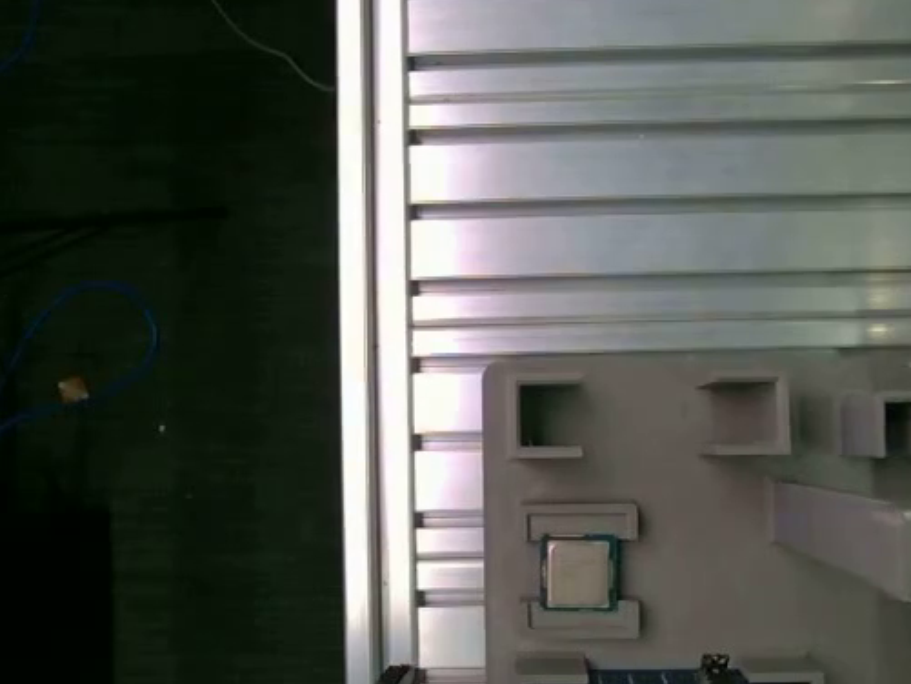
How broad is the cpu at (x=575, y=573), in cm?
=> ~3.8 cm
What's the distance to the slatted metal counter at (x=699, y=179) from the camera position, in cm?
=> ~37.2 cm
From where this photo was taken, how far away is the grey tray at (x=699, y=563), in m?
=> ~0.359 m
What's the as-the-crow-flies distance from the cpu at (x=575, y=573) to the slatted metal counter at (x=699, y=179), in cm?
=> ~21.1 cm
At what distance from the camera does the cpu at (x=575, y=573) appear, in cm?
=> ~34.6 cm
